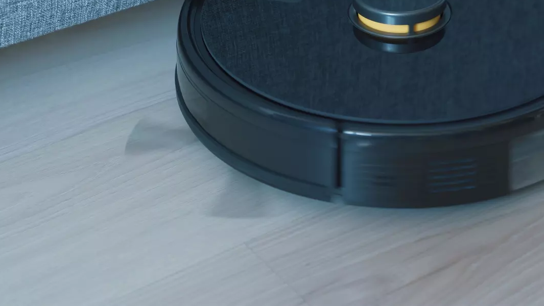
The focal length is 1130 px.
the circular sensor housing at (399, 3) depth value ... 940 mm.
